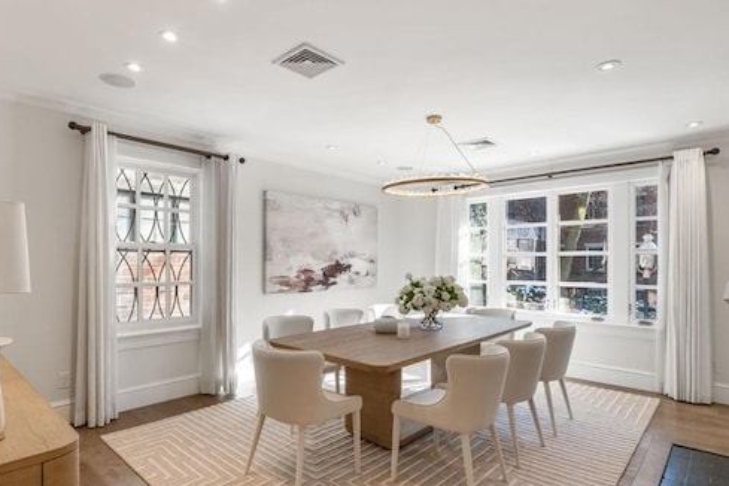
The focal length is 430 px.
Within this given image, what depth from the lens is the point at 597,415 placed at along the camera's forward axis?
4.07 meters

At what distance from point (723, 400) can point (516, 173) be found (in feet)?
10.7

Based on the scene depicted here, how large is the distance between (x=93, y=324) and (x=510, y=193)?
520cm

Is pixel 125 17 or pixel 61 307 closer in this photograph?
pixel 125 17

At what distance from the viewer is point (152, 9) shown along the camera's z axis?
7.26ft

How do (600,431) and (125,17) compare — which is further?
(600,431)

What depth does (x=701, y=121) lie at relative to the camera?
170 inches

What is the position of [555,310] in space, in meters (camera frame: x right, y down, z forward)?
(2.41, 0.88, 5.76)

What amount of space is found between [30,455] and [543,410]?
4.07 m

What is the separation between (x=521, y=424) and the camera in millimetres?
3768

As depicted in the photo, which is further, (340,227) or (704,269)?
(340,227)

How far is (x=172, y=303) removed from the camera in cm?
427

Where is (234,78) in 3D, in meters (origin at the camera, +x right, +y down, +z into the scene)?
(-0.94, -1.17, 3.07)

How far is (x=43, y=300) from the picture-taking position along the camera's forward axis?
330 centimetres

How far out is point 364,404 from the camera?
3334 millimetres

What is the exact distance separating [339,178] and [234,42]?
11.8 ft

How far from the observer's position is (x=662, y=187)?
195 inches

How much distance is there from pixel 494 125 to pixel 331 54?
6.83 feet

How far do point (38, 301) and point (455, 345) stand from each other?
330 cm

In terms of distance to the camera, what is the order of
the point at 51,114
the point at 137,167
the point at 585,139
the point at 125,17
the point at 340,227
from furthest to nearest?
the point at 340,227 > the point at 585,139 > the point at 137,167 > the point at 51,114 > the point at 125,17

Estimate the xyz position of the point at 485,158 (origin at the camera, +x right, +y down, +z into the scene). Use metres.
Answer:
(1.47, -1.04, 5.60)

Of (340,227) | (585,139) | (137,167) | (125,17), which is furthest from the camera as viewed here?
(340,227)

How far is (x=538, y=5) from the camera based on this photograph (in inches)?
91.9
